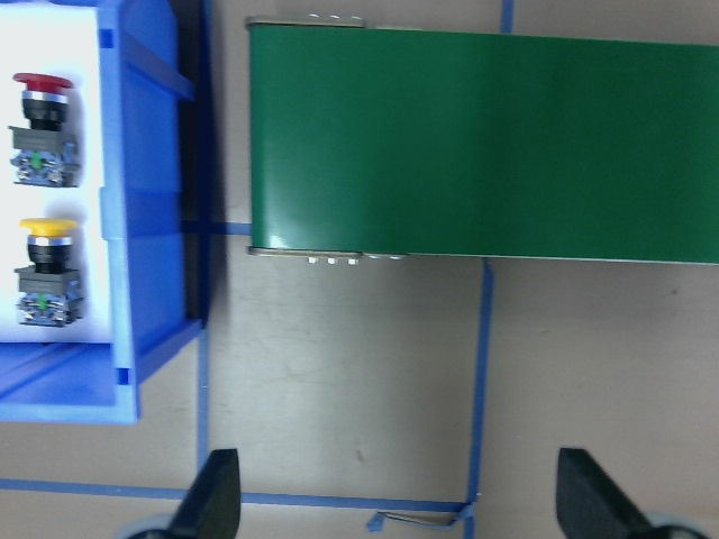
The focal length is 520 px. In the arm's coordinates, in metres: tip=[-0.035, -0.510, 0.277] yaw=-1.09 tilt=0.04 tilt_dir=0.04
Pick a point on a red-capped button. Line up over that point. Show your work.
Red-capped button: pixel (38, 83)
Where the gripper would land: (374, 312)
Error right in the picture ≈ -0.231 m
Error up in the picture ≈ 0.175 m
Picture right, in the arm's axes = (cos(yaw), sin(yaw)) = (cos(-1.09), sin(-1.09)) = (0.462, -0.887)
Picture up, in the arm's axes = (-sin(yaw), cos(yaw)) = (0.887, 0.462)
Move = error right × picture right + error up × picture up = -0.231 × (0.462, -0.887) + 0.175 × (0.887, 0.462) = (0.049, 0.286) m
New position = tip + move = (-0.035, -0.510) + (0.049, 0.286) = (0.014, -0.224) m
Length of the move = √(0.049² + 0.286²) = 0.290 m
Lined up before moving (within 0.02 m)? 0.290 ≥ 0.02, so no
